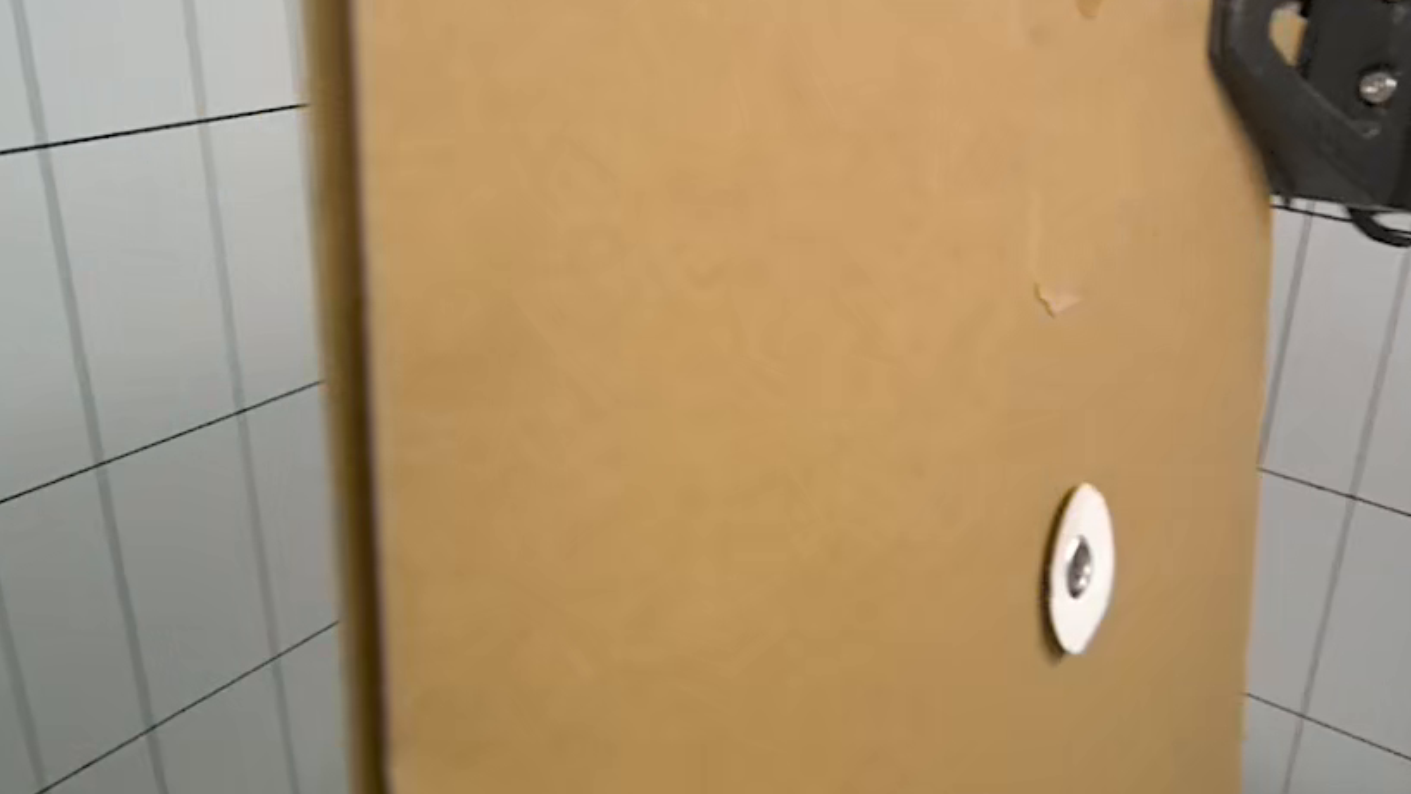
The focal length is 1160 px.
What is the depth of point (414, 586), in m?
0.08
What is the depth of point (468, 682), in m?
0.08
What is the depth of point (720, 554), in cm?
10.8
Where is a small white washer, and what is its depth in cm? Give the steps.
Pixel: (1080, 580)
Endpoints: (1080, 484), (1080, 651)
Span in pixels = 651 - 484 = 167 px
True span ~ 2.8 cm
Depth = focal length * true span / span in pixels = 1160 * 2.8 / 167 = 19.4 cm
